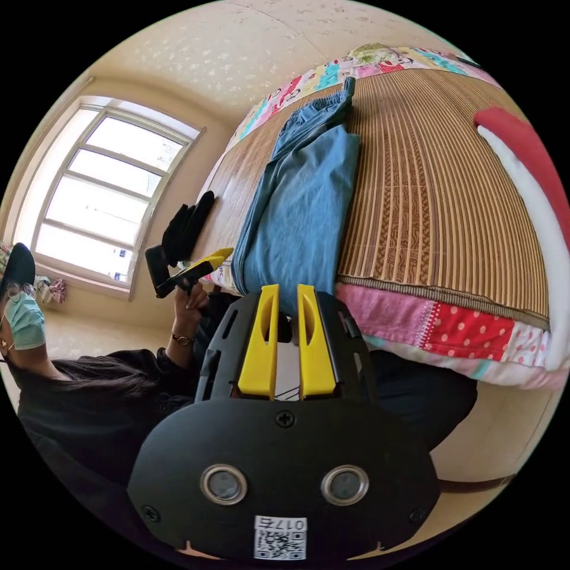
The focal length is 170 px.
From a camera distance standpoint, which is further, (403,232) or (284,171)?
(284,171)

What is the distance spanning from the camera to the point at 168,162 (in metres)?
1.07

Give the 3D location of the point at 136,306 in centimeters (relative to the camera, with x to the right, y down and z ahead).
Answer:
(-132.8, 13.2, 113.8)

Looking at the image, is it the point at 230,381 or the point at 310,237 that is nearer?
the point at 230,381

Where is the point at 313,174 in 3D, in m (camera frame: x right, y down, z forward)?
(0.051, -0.213, 0.258)

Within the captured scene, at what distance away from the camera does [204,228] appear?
651 millimetres

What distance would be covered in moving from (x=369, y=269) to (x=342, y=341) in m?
0.12

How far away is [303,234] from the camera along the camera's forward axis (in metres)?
0.24

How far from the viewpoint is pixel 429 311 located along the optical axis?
12.6cm

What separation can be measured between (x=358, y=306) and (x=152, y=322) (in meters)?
1.70

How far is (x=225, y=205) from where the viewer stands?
0.54 meters

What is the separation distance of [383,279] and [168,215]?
1.65 m

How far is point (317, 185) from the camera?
24.6 cm

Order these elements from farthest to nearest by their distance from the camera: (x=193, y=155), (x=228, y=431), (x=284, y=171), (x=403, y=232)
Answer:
(x=193, y=155) → (x=284, y=171) → (x=403, y=232) → (x=228, y=431)

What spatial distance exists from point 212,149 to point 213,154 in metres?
0.07

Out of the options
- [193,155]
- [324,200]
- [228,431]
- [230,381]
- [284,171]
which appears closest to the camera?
[228,431]

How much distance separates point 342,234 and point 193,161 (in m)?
1.75

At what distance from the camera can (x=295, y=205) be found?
0.27 m

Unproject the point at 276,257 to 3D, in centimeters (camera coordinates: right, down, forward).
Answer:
(-1.5, -5.7, 27.0)

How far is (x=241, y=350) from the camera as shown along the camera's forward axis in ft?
0.24

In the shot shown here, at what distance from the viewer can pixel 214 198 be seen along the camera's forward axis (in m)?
0.66

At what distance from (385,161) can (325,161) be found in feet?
0.34

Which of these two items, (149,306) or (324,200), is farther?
(149,306)
